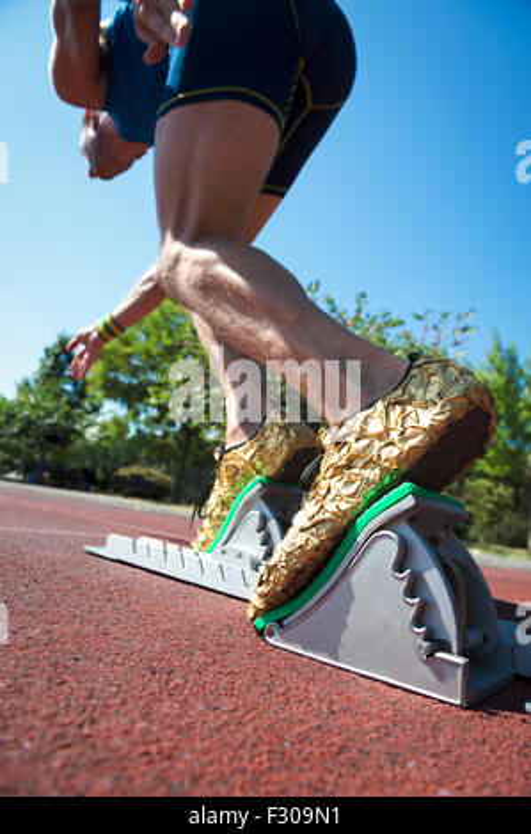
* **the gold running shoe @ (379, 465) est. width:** 96 mm
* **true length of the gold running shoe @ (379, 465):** 270 mm
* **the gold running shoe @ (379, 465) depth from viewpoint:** 526 mm
